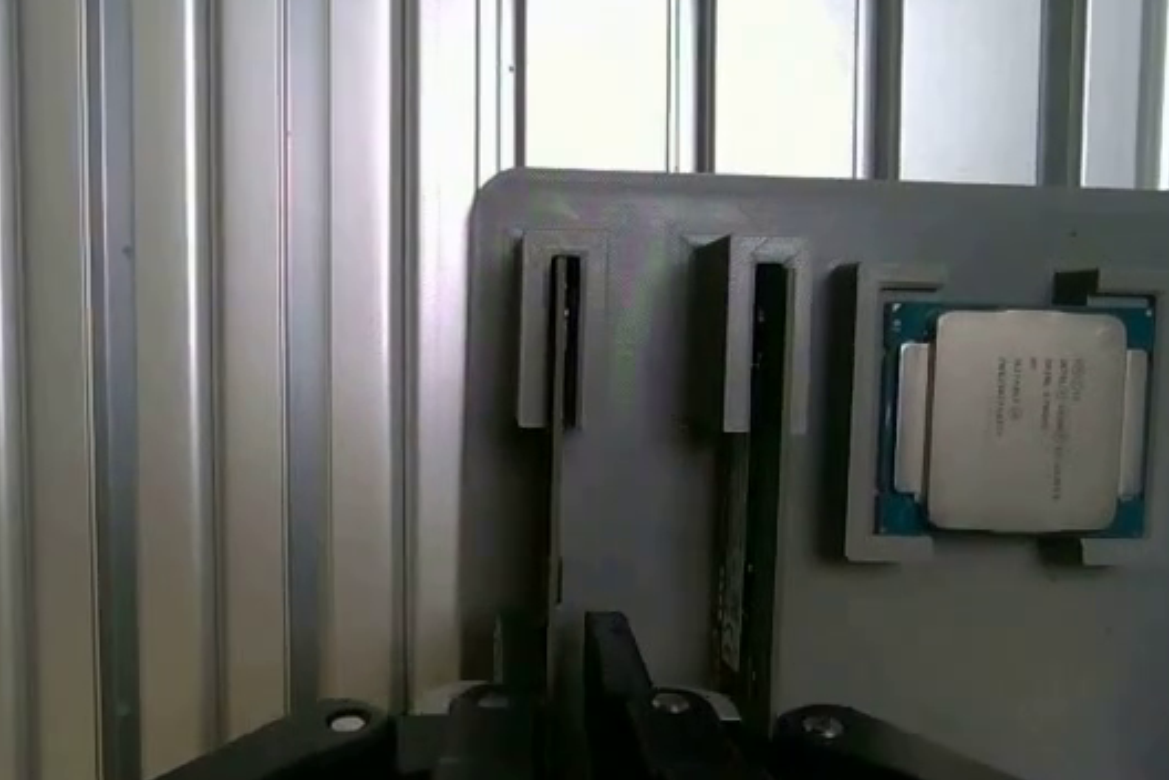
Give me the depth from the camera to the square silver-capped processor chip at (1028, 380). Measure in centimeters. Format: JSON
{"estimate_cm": 16.4}

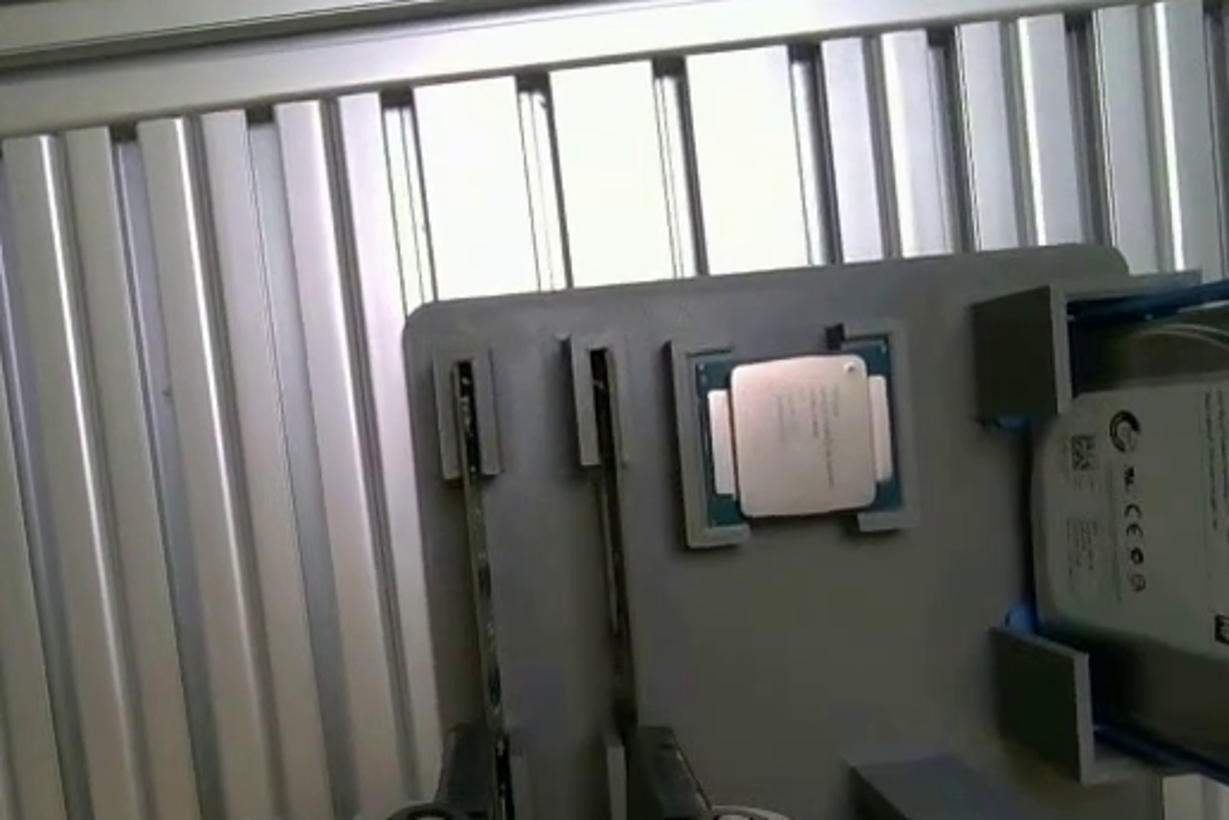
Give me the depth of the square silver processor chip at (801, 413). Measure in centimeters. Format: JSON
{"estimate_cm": 25.3}

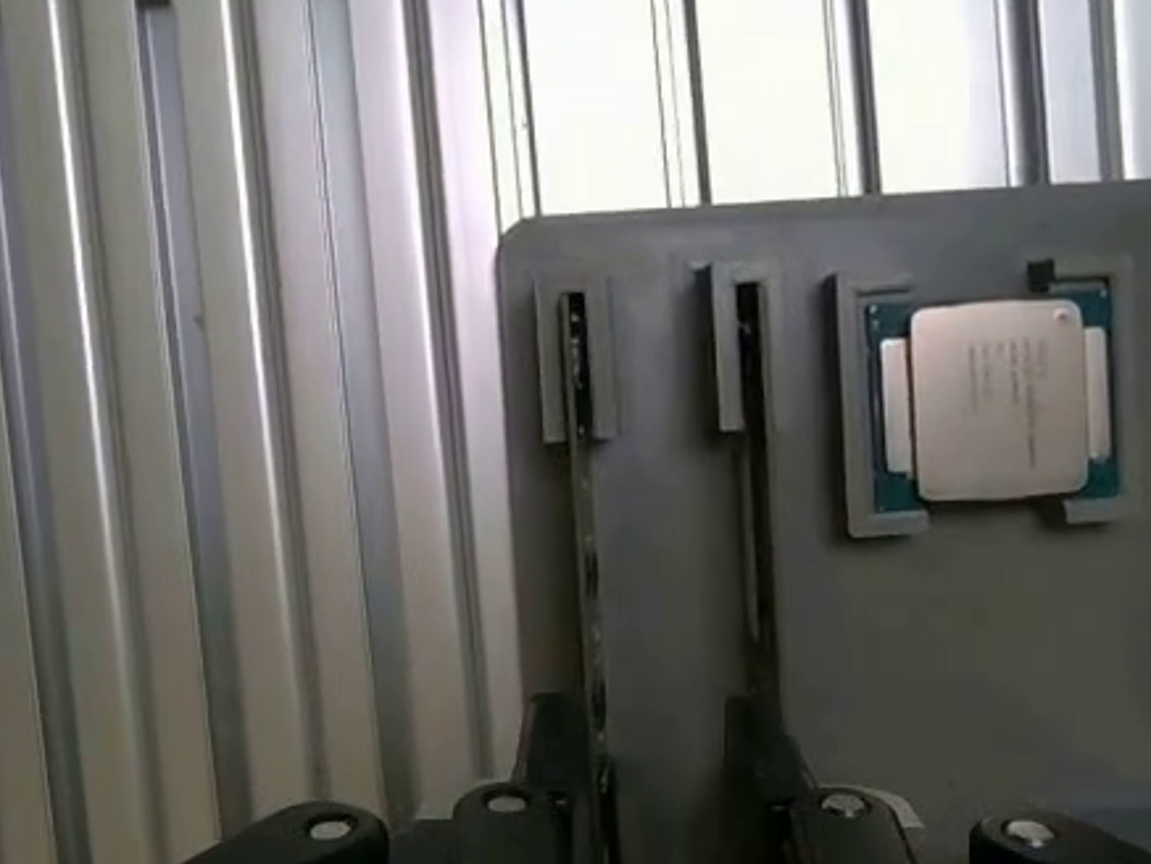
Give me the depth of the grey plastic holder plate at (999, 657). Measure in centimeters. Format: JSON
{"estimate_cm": 23.7}

